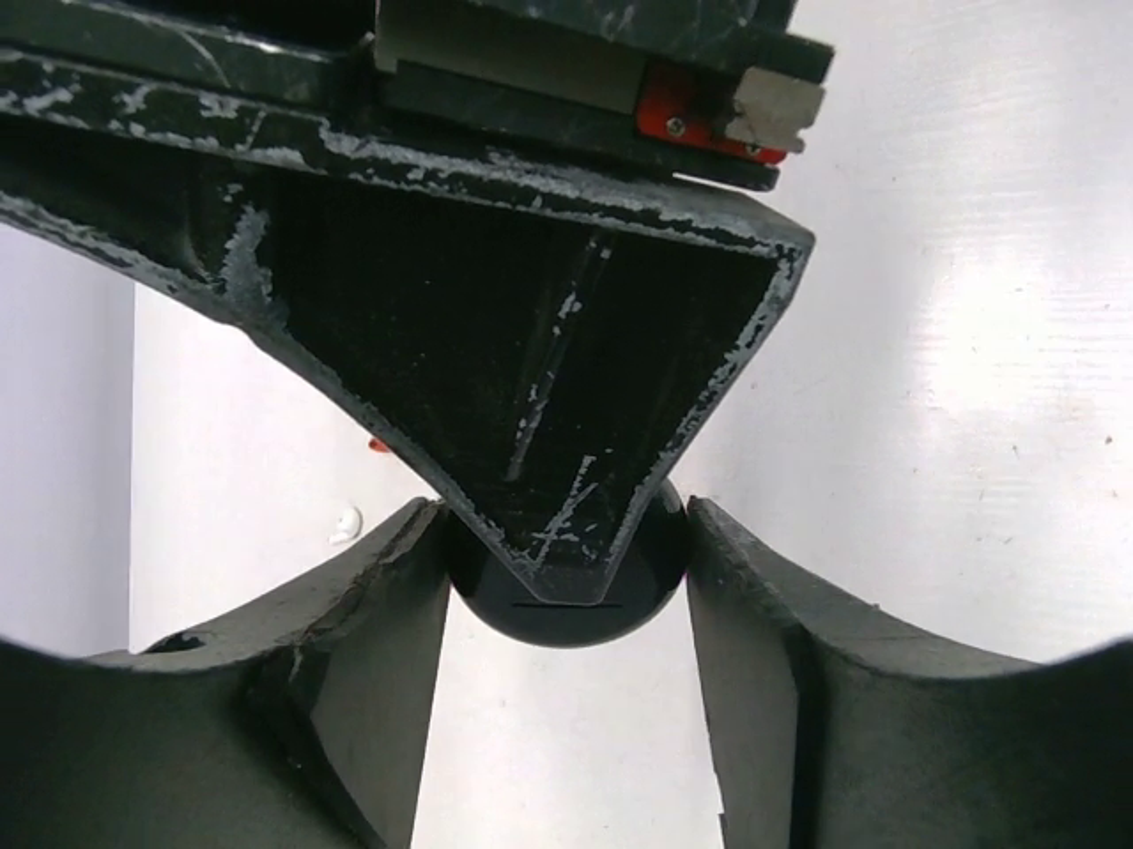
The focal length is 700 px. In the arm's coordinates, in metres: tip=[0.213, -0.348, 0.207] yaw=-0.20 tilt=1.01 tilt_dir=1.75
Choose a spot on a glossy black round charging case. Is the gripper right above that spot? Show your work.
Glossy black round charging case: at (567, 619)
Going straight down, the gripper lands at: (783, 483)
Gap right in the picture ≈ 0.004 m
Gap up in the picture ≈ -0.021 m
Picture right, in the arm's axes = (cos(yaw), sin(yaw)) = (cos(-0.20), sin(-0.20)) = (0.980, -0.199)
Picture up, in the arm's axes = (-sin(yaw), cos(yaw)) = (0.199, 0.980)
Move = gap right × picture right + gap up × picture up = 0.004 × (0.980, -0.199) + (-0.021) × (0.199, 0.980) = (0.000, -0.021) m
Goal = tip + move = (0.213, -0.348) + (0.000, -0.021) = (0.213, -0.369) m
Length of the move = √(0.000² + (-0.021)²) = 0.021 m
Lined up (within 0.02 m)? 0.021 ≥ 0.02, so no
